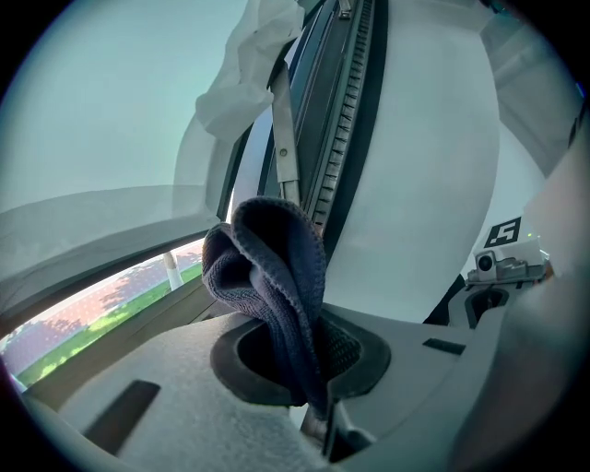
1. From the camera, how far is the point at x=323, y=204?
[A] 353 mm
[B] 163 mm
B
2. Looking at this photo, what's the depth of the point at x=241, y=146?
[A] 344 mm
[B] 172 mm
B
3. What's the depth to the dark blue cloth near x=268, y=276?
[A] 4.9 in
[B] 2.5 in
B
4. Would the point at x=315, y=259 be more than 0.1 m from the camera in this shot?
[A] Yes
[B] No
B
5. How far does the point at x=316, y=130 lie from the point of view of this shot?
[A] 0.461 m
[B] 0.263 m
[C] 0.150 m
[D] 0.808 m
C
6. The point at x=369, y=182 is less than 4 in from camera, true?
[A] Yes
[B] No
B
